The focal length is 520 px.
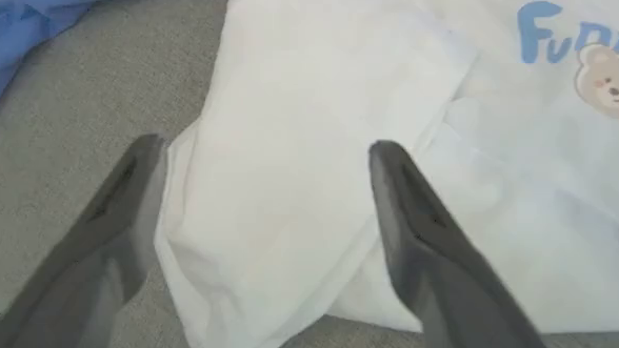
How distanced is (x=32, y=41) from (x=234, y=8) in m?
0.156

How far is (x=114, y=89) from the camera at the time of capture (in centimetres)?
25.3

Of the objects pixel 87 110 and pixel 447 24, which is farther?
pixel 87 110

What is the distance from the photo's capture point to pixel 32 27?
11.11 inches

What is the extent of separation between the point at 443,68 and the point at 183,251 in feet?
0.371

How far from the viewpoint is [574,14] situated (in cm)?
19.0

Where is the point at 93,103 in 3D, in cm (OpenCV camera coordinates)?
(-11.1, -3.6, 25.6)

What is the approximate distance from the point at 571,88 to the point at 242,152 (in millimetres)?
113

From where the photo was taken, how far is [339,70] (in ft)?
0.625

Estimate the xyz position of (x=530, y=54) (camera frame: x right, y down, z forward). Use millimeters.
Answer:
(78, -43, 191)

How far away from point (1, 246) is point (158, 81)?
12.1cm

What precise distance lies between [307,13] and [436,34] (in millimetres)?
49

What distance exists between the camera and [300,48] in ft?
0.629

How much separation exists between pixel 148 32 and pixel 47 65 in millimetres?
71

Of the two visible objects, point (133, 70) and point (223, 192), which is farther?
point (133, 70)

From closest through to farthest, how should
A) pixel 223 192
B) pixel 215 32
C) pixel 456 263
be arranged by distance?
1. pixel 456 263
2. pixel 223 192
3. pixel 215 32

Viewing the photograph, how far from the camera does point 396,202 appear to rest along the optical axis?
0.303 feet

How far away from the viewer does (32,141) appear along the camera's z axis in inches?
10.52

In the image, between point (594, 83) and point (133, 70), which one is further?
point (133, 70)

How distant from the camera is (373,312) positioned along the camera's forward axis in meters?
0.186

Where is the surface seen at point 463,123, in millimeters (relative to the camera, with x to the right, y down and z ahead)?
(54, -18, 189)

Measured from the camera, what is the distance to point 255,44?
192 mm

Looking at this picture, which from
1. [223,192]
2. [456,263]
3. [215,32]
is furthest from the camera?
[215,32]
